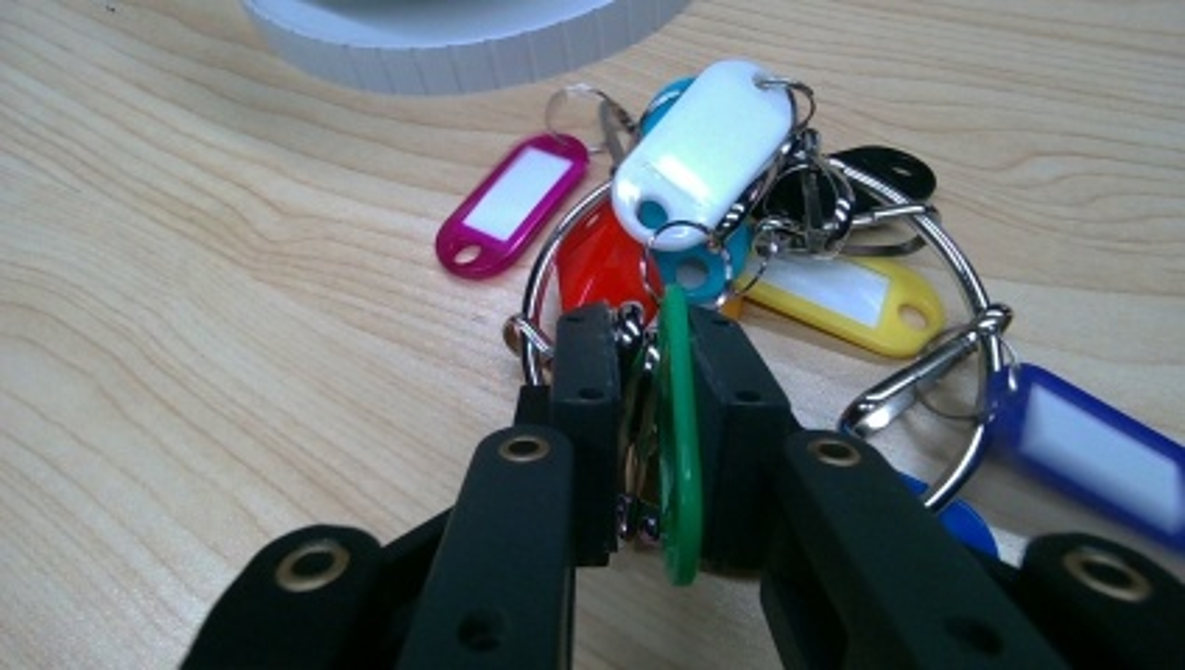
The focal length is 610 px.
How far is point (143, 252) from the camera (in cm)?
15.4
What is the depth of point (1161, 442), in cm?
10.2
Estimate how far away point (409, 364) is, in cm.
13.1
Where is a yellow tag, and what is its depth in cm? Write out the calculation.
Location: (862, 300)
Opposite edges: (771, 259), (938, 329)
Size in the image = √((938 − 771)² + (329 − 259)²) = 181 px
Actual size ≈ 3.6 cm
Depth = focal length × actual size / size in the image = 610 × 3.6 / 181 = 12.1 cm
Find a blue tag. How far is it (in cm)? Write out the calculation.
Location: (1071, 439)
Opposite edges: (1071, 495), (1117, 412)
Size in the image = √((1117 − 1071)² + (495 − 412)²) = 95 px
Actual size ≈ 1.7 cm
Depth = focal length × actual size / size in the image = 610 × 1.7 / 95 = 10.9 cm
